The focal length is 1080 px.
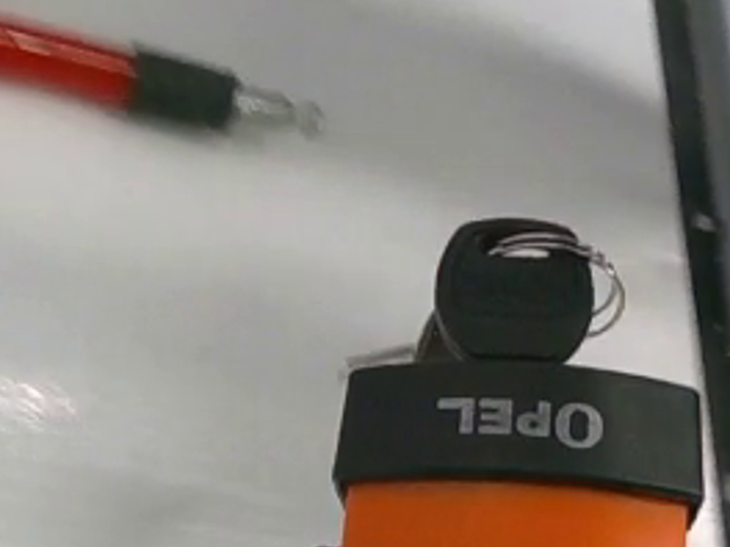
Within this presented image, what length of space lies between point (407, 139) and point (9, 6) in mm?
109

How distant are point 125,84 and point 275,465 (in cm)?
9.7

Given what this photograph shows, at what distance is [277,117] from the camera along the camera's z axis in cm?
29.8

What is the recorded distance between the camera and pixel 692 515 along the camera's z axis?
128 mm

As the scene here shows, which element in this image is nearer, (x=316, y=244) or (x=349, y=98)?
(x=316, y=244)

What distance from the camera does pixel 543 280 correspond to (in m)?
0.15

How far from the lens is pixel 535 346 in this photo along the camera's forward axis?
0.14 metres

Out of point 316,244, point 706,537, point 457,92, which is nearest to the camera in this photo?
point 316,244

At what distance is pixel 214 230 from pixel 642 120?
0.611 feet

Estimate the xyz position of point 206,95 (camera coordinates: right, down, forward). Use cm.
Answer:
(-3.7, -4.2, 28.0)

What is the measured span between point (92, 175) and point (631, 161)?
19.3 cm

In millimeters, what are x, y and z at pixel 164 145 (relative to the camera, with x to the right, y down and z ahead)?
(-48, -31, 284)

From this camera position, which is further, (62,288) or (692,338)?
(692,338)

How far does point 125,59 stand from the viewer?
274mm

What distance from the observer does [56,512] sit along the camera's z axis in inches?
8.95

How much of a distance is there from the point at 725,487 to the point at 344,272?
0.16m

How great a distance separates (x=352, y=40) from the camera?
1.101ft

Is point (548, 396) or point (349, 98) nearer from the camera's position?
point (548, 396)

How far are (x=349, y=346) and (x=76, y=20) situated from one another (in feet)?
0.34

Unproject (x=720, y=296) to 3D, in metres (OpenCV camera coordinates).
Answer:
(0.137, 0.008, 0.403)

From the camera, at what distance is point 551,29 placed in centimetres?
39.0

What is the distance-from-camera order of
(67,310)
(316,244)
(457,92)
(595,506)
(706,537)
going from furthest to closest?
(457,92), (706,537), (316,244), (67,310), (595,506)

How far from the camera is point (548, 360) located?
14.1 cm
